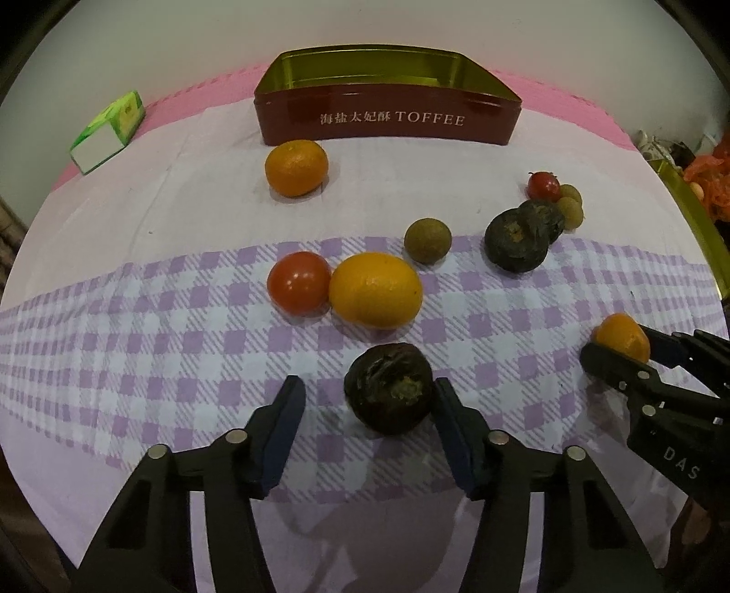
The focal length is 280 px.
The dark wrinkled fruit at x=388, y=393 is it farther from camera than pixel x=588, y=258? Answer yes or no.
no

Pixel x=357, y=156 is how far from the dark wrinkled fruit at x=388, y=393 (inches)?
approx. 6.8 in

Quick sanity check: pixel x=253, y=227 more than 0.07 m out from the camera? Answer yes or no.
yes

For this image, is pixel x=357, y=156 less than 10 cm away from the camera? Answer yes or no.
no

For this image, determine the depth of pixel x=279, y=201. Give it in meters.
approx. 0.168 m

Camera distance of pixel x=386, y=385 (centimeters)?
approx. 9.4 cm

